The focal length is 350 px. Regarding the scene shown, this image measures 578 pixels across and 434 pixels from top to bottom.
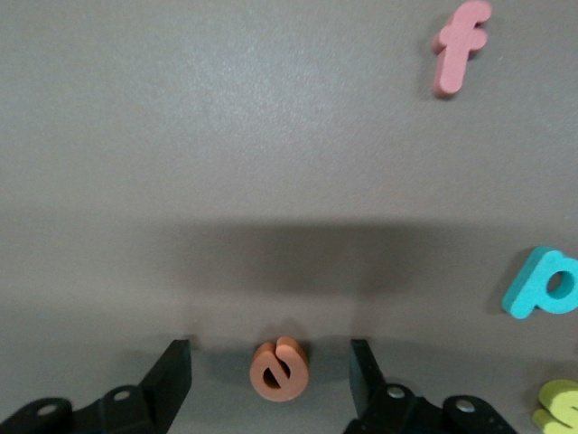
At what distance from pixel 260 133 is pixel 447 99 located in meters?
0.075

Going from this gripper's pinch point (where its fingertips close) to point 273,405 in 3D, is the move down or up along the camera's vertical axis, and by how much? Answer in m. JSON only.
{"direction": "down", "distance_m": 0.022}

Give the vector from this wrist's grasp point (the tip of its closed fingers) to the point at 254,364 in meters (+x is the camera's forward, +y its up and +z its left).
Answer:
(-0.015, 0.001, 0.006)

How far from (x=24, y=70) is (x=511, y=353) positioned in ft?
0.779

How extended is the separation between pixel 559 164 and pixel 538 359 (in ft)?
0.275

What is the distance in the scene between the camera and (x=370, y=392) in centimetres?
11.6

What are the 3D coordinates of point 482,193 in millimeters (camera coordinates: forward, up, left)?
(142, 11, -78)

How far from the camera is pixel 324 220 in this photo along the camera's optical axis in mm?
146

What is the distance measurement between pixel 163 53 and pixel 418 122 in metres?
0.106

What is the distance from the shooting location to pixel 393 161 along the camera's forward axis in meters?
0.141

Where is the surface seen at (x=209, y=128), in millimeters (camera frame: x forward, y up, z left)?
(142, 38, 34)

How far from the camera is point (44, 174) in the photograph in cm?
14.8

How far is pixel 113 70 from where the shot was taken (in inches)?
5.54

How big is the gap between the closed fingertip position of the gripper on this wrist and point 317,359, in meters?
0.024

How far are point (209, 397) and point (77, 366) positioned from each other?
6.2 cm

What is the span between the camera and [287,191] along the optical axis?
0.475 ft

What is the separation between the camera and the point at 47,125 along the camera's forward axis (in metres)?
0.145

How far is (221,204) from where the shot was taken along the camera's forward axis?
147 millimetres

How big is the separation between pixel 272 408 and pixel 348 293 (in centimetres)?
6.4

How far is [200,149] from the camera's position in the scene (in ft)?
0.472

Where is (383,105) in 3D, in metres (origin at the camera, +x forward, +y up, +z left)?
(0.139, 0.046, -0.036)

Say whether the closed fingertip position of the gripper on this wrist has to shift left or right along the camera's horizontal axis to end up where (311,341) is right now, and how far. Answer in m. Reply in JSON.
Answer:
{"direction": "right", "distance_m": 0.019}
